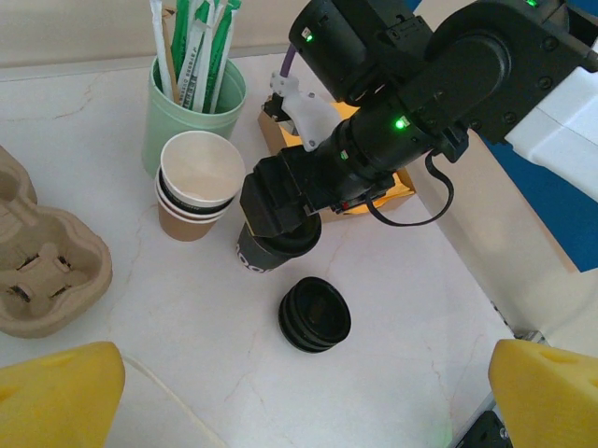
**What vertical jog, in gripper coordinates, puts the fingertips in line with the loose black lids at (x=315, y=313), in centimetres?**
down: 23.5

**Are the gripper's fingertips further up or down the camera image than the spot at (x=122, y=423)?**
up

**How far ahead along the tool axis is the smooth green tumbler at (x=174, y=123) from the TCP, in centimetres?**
32.9

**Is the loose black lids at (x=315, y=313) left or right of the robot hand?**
right

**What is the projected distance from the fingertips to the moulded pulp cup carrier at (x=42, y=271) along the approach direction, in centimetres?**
23.5

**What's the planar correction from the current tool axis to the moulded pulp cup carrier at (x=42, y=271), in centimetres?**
left: 25.9, then down: 12.8

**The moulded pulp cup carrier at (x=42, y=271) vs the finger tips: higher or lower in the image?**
higher

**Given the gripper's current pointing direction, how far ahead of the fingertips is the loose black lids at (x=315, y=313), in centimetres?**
30.5

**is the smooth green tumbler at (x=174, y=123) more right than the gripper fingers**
no

